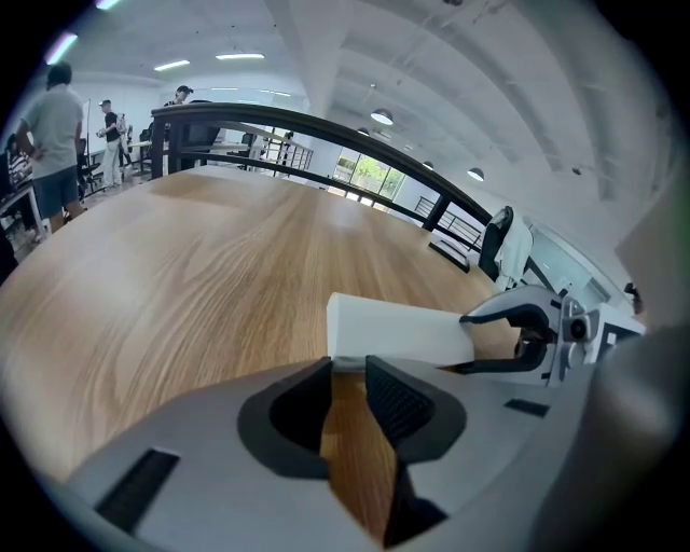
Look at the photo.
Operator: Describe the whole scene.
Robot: A gripper with dark finger pads is in front of a wooden tabletop, and a second gripper on the right is at a white object lying on the table. Behind the table are a black railing and a bright office-like room with a white ceiling and hanging lamps. A few people are standing on the left side of the room.
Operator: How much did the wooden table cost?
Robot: Can't tell from the photo.
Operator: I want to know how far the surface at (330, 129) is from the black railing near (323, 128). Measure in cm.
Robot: 2.6
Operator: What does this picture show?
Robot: It shows a wide-angle view of two robotic grippers at a wooden table with a white object on it, in a bright room with people in the background.
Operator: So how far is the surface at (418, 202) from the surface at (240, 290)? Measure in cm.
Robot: 740.6
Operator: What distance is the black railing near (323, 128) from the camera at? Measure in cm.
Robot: 51.5
